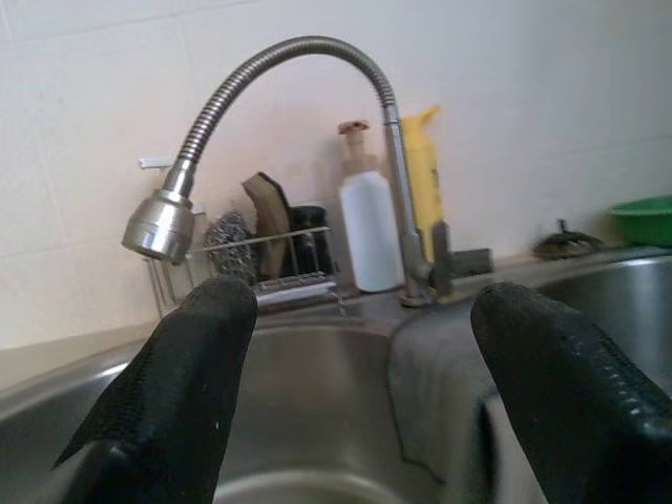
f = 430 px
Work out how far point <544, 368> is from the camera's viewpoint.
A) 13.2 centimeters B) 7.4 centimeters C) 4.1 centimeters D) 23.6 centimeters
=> B
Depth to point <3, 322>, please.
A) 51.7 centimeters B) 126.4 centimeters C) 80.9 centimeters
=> A
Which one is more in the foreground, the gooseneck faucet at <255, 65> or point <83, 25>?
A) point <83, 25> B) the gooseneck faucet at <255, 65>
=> B
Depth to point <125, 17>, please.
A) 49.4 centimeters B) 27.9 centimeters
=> A
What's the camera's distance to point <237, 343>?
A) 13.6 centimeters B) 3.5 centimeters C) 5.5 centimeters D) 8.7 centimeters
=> D
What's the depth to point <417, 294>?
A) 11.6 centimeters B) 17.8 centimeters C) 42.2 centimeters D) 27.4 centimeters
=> C
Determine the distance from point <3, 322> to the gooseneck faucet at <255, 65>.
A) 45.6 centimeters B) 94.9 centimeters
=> A
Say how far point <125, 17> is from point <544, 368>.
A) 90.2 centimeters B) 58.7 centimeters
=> B
